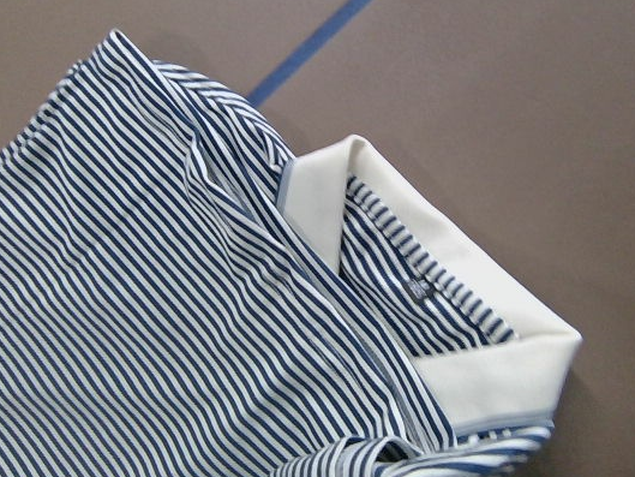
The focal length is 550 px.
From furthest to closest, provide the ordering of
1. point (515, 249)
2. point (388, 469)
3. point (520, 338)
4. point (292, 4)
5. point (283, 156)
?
point (292, 4)
point (283, 156)
point (515, 249)
point (520, 338)
point (388, 469)

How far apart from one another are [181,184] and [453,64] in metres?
0.17

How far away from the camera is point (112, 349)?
1.070 feet

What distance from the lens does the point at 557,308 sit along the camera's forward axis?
28.2cm

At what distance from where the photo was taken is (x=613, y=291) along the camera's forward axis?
0.906ft

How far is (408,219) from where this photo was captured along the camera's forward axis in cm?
28.6

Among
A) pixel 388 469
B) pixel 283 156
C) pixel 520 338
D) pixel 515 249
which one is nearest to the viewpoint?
pixel 388 469

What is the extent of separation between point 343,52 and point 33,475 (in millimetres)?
309

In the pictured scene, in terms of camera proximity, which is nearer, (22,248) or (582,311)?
(582,311)

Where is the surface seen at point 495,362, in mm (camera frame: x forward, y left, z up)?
(267, -87, -61)

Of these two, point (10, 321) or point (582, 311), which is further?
point (10, 321)

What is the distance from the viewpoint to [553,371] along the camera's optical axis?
0.845 ft

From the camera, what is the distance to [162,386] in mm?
316

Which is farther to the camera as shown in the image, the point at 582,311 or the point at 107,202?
the point at 107,202

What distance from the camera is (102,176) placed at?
1.092 feet

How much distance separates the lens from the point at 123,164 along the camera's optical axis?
13.01 inches

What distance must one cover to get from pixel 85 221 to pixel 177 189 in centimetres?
6.0

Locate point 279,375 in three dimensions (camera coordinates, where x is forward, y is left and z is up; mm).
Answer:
(298, 20, -73)

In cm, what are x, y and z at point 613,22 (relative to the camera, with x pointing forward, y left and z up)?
(28.8, -15.8, 11.5)

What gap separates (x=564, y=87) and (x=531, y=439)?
181mm

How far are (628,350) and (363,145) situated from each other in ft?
0.56

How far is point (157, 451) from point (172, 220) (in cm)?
12.9

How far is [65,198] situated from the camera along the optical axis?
0.34m
